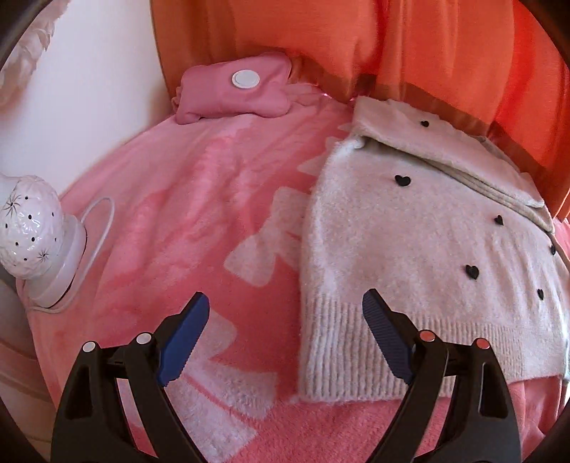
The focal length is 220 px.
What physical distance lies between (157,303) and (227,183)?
0.140m

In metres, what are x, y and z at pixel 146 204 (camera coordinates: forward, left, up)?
(0.205, 0.147, 0.031)

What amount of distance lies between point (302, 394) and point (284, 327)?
0.150 feet

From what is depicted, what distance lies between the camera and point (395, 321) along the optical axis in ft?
0.252

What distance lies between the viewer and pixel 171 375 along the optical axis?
6.0 centimetres

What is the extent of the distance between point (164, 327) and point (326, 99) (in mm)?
442

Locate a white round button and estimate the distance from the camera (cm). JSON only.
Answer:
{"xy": [245, 79], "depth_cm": 31.0}

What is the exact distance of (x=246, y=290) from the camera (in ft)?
0.493

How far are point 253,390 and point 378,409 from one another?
7.7 cm

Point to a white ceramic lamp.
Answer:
(32, 235)

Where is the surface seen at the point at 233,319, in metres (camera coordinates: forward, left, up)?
(0.136, 0.033, -0.057)

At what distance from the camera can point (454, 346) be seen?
2.39 inches

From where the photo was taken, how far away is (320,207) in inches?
7.28

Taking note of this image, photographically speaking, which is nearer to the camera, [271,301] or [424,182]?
[271,301]

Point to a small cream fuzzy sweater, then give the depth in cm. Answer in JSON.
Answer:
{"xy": [420, 256], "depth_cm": 15.4}

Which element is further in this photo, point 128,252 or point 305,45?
point 305,45

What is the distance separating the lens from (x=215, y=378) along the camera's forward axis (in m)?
0.108

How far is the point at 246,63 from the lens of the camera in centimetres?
30.8

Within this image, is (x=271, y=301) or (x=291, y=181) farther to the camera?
(x=291, y=181)

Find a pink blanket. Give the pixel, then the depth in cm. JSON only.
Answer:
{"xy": [199, 213], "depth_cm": 19.2}

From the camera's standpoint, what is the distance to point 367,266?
0.150 meters
